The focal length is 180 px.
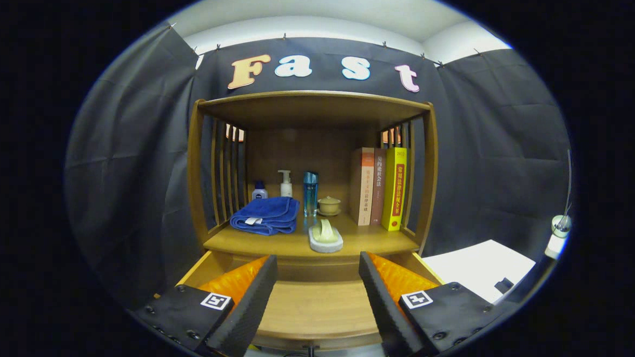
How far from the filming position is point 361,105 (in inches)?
15.19

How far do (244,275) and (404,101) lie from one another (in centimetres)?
45.0

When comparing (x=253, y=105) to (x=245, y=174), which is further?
(x=245, y=174)

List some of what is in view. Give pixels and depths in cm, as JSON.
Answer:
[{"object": "small blue-capped bottle", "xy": [259, 190], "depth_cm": 67.0}, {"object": "white pump bottle", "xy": [285, 184], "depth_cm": 67.3}, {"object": "tall blue bottle", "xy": [310, 193], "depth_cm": 66.3}, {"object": "scrub brush", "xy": [325, 237], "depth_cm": 38.2}, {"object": "small lidded cup", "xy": [329, 205], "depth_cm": 63.4}, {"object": "folded blue towel", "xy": [266, 216], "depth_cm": 48.4}]

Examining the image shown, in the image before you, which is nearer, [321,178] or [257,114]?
[257,114]

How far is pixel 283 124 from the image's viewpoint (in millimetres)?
606

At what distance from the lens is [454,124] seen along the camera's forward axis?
2.969ft

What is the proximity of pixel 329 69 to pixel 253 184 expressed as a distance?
2.859 ft

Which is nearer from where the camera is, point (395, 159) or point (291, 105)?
point (291, 105)

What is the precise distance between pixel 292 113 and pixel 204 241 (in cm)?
46.7

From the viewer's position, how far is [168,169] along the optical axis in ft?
2.623

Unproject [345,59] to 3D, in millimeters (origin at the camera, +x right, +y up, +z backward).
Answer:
(175, 870, -866)

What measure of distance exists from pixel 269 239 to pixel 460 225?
1336 mm

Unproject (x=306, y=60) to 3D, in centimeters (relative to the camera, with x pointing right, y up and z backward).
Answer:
(-6.5, 85.1, -86.4)

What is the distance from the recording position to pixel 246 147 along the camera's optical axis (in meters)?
0.687

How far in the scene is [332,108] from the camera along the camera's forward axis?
42.6cm

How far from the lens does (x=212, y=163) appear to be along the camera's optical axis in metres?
0.438

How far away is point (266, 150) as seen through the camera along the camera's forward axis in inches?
27.66
